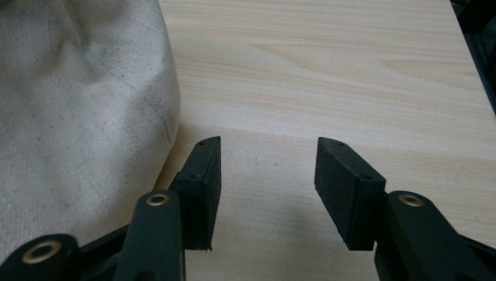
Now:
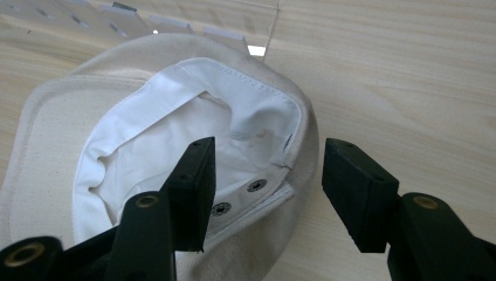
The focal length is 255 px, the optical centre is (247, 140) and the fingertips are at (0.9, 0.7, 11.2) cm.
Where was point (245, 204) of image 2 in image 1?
out of view
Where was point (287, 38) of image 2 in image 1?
[166, 14]
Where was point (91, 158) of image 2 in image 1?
out of view
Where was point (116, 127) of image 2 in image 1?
out of view
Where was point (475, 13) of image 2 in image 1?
out of view
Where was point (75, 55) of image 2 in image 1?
out of view
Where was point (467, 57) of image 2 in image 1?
[347, 18]
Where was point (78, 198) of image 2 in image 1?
out of view
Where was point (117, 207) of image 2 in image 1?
out of view
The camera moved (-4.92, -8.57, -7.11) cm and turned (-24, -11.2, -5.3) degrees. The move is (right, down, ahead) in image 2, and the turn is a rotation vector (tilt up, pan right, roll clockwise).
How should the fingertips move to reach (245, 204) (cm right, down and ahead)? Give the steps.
Match in image 1: out of view, so can't triangulate
Depth ≈ 9.1 cm
Right of the camera = (x - centre x) * depth / focal length = (245 - 247) * 9.1 / 255 = -0.1 cm
Down from the camera = (y - centre y) * depth / focal length = (204 - 140) * 9.1 / 255 = 2.3 cm
From the fingertips = (right, down, depth) - fingertips = (-0.1, 2.3, 9.1) - (0.9, 0.7, 11.2) = (-1.0, 1.6, -2.1) cm
Between the fingers? maybe
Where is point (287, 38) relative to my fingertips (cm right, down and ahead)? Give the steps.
Match in image 1: (166, 14)
Lens distortion: small
Corrected for the turn = (166, 14) rotated by (24, 11.2, 5.3) degrees = (220, -163)
Disparity in y = -163 - 38 = -201 px
Pixels from centre = -163 - 140 = -303 px
Depth = (focal length * move down - pixels from centre * move ahead) / disparity = (255 * (-8.57) - (-303) * (-7.11)) / (-201) = (-2185.35 - 2154.33) / (-201) = -4339.68 / (-201) = 21.6 cm
Right of the camera = (x - centre x) * depth / focal length = (287 - 247) * 21.6 / 255 = 3.4 cm
Down from the camera = (y - centre y) * depth / focal length = (38 - 140) * 21.6 / 255 = -8.6 cm
From the fingertips = (right, down, depth) - fingertips = (3.4, -8.6, 21.6) - (0.9, 0.7, 11.2) = (2.5, -9.3, 10.4) cm
Between the fingers? no
